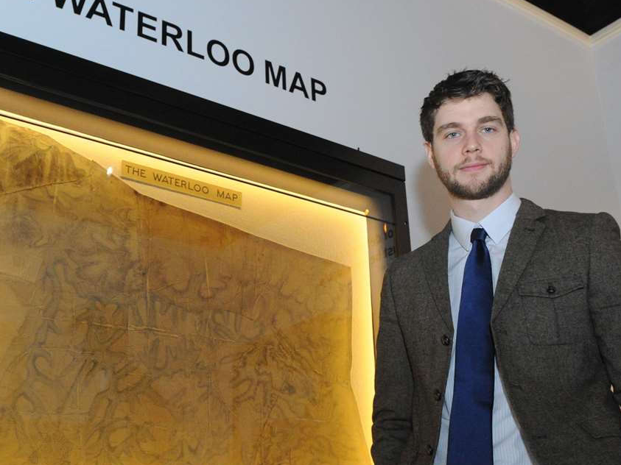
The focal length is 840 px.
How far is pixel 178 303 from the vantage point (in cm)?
251

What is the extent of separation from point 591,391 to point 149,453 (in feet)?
3.78

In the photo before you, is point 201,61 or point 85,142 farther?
point 201,61

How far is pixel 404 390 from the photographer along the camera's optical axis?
2.16 meters

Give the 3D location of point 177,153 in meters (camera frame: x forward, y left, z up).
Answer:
(2.71, 0.43, 0.26)

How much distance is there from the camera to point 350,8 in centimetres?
363

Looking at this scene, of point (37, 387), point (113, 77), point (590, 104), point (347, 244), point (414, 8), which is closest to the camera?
point (37, 387)

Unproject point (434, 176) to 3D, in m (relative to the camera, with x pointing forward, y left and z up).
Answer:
(3.56, -0.50, 0.23)

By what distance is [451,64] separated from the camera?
155 inches

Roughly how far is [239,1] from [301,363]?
1393 millimetres

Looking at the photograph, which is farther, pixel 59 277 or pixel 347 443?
pixel 347 443

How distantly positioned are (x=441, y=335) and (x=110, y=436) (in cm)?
92

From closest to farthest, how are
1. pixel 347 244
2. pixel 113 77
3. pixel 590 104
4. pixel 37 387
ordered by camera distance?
1. pixel 37 387
2. pixel 113 77
3. pixel 347 244
4. pixel 590 104

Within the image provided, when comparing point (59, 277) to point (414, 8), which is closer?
point (59, 277)

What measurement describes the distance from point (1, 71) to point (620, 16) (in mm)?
3537

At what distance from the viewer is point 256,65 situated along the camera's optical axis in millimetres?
3148

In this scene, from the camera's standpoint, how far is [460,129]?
7.38 feet

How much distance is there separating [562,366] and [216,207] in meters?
1.26

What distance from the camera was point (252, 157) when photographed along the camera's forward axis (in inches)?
114

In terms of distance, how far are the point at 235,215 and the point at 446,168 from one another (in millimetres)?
818

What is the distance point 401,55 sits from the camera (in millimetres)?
3729

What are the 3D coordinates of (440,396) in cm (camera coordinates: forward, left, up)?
(198, -30, -38)

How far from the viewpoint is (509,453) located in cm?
187
